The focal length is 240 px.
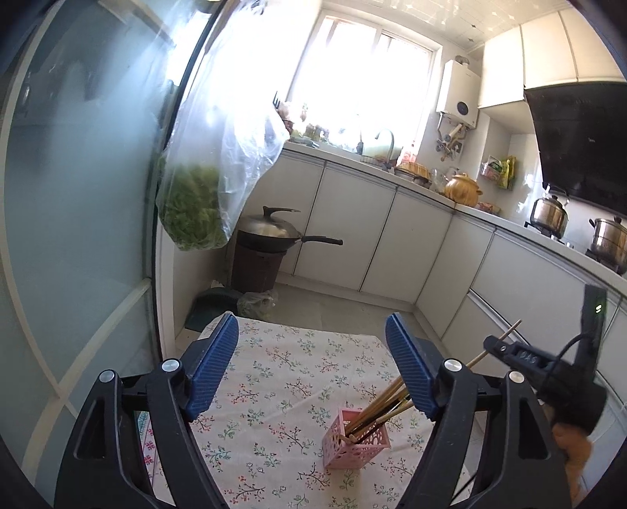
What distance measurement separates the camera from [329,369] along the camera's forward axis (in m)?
0.521

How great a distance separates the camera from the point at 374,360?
1.938ft

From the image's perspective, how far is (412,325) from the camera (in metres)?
1.354

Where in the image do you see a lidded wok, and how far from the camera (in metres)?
(270, 231), 0.980 metres

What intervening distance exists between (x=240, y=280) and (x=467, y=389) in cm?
110.5

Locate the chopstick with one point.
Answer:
[510,331]

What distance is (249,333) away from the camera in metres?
0.561

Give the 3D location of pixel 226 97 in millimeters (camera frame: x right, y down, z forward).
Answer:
(-110, -202, 245)

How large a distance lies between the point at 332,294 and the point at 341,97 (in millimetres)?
1461

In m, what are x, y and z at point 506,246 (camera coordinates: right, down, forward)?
(0.833, -0.044, 0.796)

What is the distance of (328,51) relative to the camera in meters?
1.423

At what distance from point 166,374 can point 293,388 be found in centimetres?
44.0

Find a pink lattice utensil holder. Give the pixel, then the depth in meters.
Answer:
(355,441), 0.264 meters

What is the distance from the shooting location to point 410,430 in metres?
0.384

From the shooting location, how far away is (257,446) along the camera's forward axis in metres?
0.299

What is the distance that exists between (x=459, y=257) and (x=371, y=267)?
0.510m

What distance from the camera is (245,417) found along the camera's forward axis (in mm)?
349

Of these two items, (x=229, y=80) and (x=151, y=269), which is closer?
(x=229, y=80)

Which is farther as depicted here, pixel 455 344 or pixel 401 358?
pixel 455 344

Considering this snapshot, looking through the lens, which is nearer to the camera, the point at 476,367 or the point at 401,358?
the point at 401,358

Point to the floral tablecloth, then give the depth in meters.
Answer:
[282, 376], 0.465 meters
